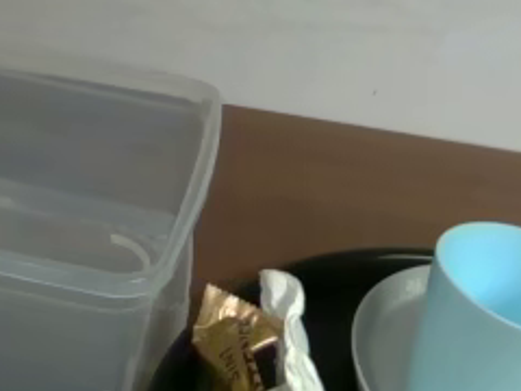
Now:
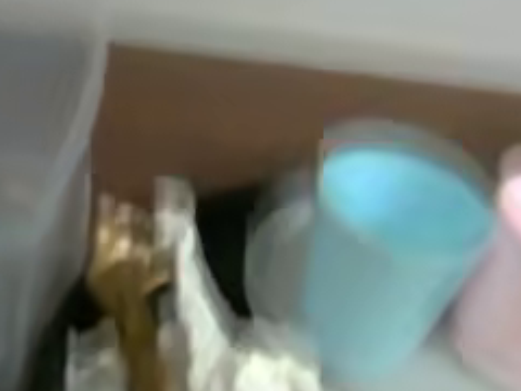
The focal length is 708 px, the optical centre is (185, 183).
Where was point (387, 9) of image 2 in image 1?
[499, 79]
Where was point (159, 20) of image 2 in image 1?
[263, 83]
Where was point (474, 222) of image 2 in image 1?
out of view
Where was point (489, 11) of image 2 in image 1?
out of view
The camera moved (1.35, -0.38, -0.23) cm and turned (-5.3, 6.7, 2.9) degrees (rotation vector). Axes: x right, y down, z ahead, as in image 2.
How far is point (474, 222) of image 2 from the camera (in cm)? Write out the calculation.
Same point in image 1: out of view, so can't triangulate
Depth ≈ 32.1 cm
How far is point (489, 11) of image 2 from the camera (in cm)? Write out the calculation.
Same point in image 1: out of view, so can't triangulate
Depth ≈ 61.5 cm
